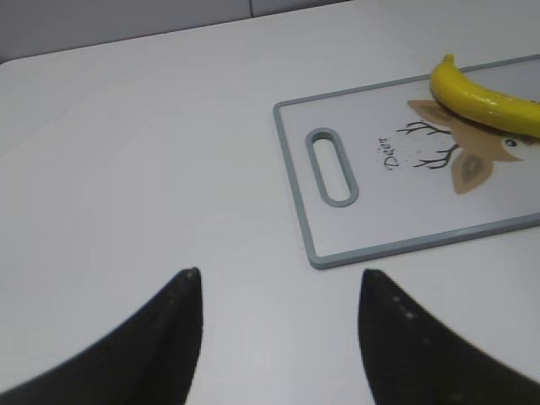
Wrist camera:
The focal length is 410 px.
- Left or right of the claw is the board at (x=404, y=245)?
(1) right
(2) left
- 1
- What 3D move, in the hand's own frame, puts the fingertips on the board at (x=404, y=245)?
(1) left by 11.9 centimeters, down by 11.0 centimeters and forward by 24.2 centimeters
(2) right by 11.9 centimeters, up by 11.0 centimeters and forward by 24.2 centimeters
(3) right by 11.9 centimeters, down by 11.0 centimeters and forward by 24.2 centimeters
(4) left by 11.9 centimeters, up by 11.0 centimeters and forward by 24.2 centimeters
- 3
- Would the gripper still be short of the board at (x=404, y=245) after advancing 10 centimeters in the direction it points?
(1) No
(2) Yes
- 2
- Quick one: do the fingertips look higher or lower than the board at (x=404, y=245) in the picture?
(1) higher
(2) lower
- 2
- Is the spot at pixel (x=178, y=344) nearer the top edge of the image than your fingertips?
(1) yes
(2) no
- 2
